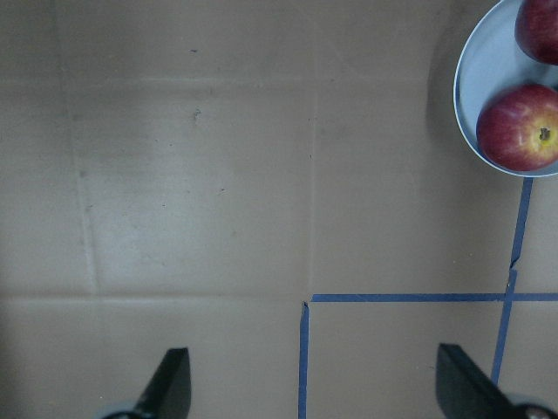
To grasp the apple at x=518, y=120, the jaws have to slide right.
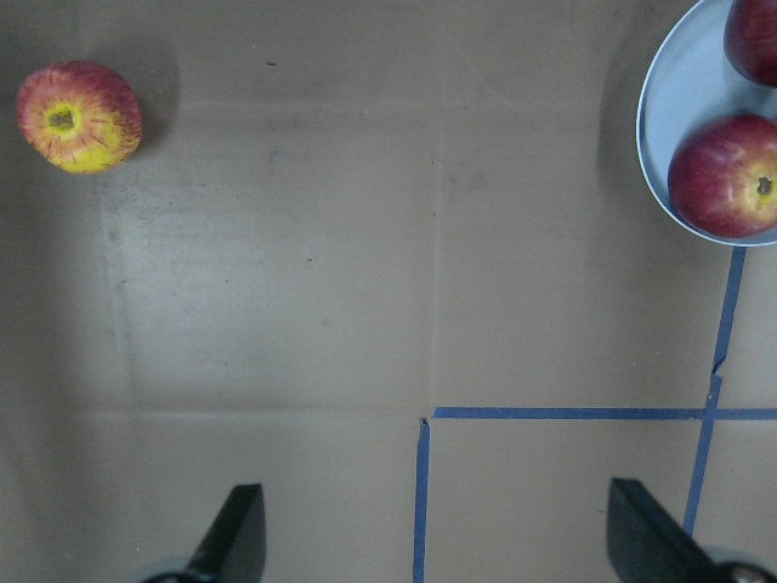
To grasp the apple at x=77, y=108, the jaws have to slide left.
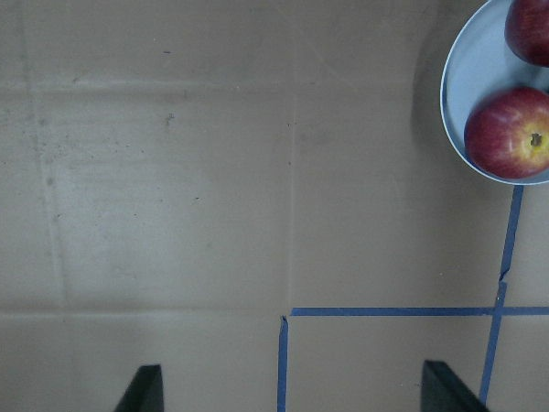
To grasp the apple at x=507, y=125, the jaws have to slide right.
